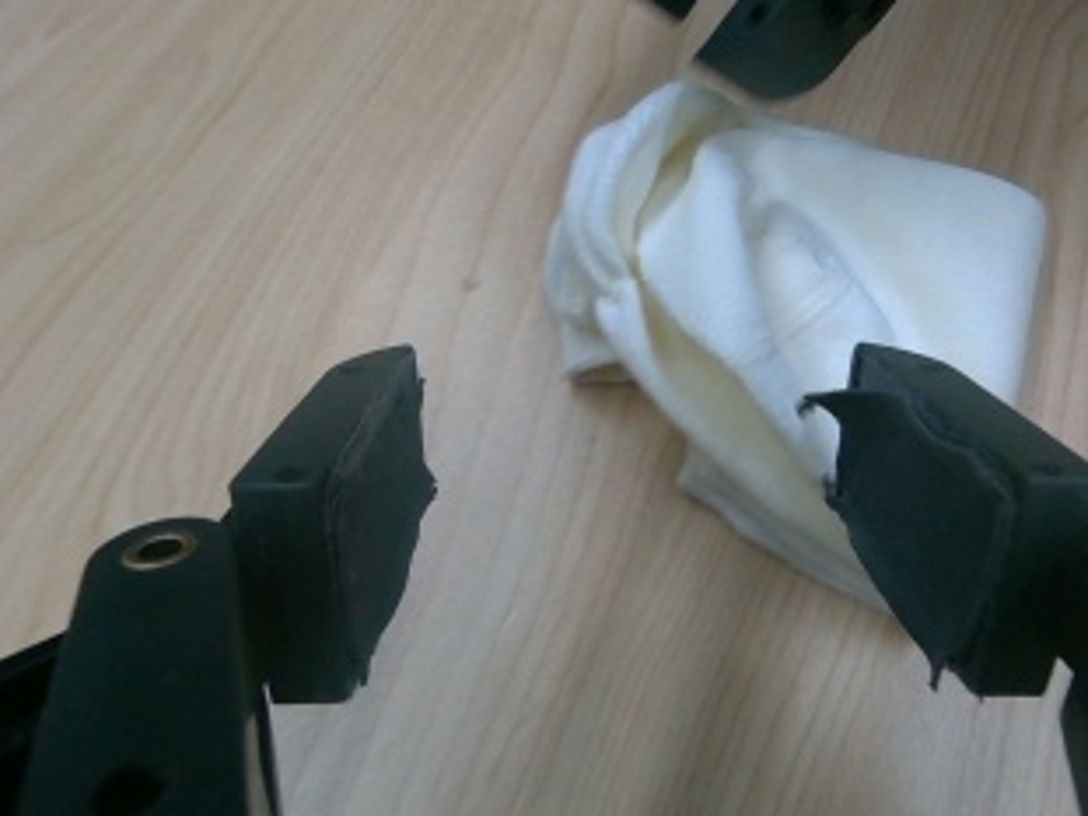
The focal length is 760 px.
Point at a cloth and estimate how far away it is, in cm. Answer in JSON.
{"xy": [760, 243], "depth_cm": 10.6}
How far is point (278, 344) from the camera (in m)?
0.175
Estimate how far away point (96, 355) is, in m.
0.180
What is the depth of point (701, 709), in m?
0.128
